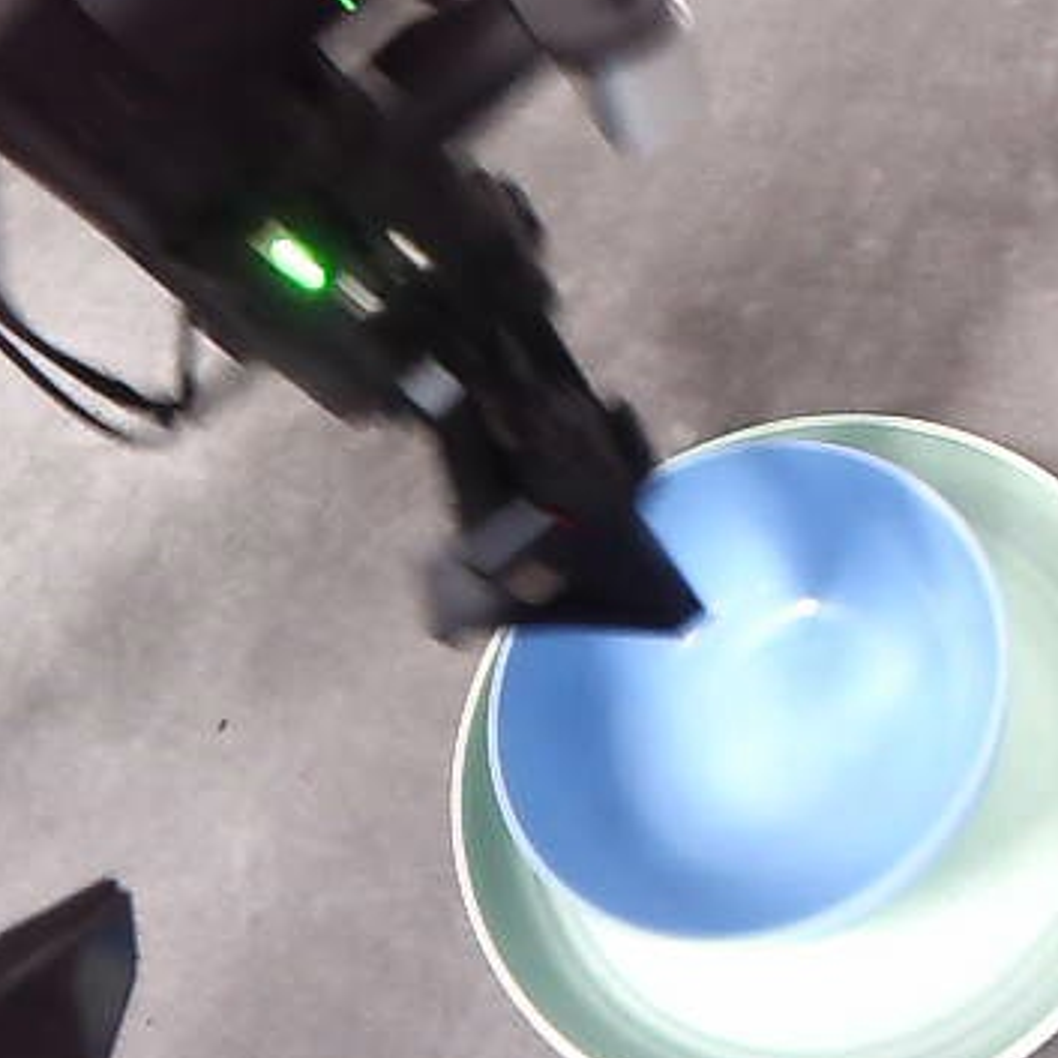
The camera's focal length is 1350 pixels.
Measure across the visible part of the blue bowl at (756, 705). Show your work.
True size: about 13.3 cm
Edge pixels: (581, 898), (945, 503)
Apparent size = sqrt((945 - 581)^2 + (898 - 503)^2) = 537 px
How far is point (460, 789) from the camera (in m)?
0.39
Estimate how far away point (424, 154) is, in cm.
25.7
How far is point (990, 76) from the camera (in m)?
0.47
